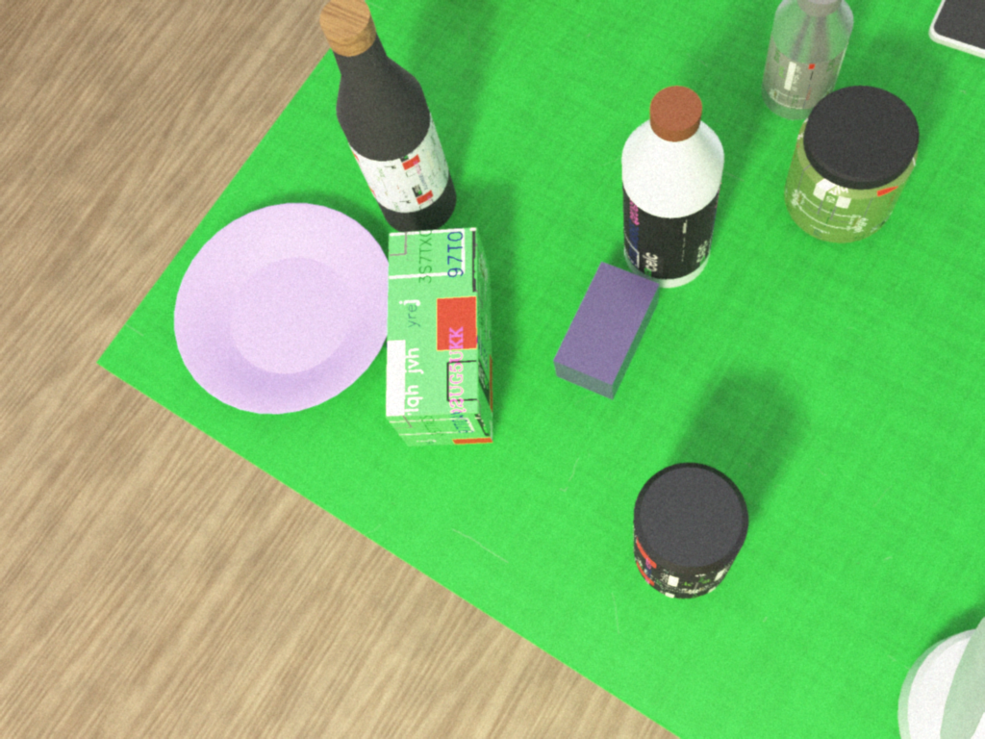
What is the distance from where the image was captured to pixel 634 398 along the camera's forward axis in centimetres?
77.9

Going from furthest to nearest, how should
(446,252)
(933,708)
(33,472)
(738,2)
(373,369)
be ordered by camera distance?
(33,472) → (738,2) → (373,369) → (446,252) → (933,708)

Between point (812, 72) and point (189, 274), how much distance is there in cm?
48.3

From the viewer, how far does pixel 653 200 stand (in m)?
0.679

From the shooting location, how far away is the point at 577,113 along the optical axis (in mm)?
859

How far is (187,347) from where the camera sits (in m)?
0.812

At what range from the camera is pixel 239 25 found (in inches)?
70.29

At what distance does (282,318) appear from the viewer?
32.64 inches

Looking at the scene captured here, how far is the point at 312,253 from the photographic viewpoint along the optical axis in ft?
2.761

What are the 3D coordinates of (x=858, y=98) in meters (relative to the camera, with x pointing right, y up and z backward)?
(0.245, 0.181, -0.728)

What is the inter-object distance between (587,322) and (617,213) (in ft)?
0.363

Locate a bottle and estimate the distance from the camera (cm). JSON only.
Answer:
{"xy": [670, 190], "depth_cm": 66.9}

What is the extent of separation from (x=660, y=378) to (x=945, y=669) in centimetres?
26.3

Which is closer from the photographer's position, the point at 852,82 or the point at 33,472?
the point at 852,82

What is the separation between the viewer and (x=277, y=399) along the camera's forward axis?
2.604 ft

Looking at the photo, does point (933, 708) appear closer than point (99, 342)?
Yes

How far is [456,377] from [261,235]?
0.747 ft

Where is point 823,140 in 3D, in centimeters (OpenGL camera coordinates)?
(22.0, 15.2, -72.1)
